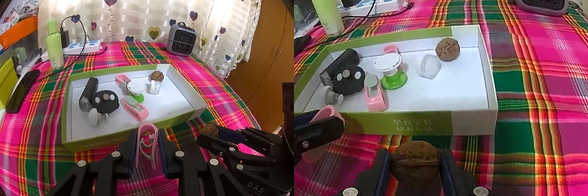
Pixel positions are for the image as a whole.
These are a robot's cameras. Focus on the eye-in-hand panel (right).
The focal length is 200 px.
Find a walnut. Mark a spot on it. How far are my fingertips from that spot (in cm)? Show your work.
Where the fingertips would meet: at (414, 159), depth ≈ 12.9 cm
Walnut: at (415, 165), depth ≈ 10.6 cm
Forward = object depth − fingertip depth = 10.6 − 12.9 = -2.3 cm
Right of the fingertips ≈ 0.0 cm
Down from the fingertips ≈ -0.3 cm
Straight-line distance = √(forward² + right² + down²) = √((-2.3)² + 0.0² + (-0.3)²) = 2.3 cm
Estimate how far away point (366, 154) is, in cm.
18.4
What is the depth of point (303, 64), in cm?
35.5
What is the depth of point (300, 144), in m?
0.114
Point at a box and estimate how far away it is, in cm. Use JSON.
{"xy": [424, 125], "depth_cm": 16.9}
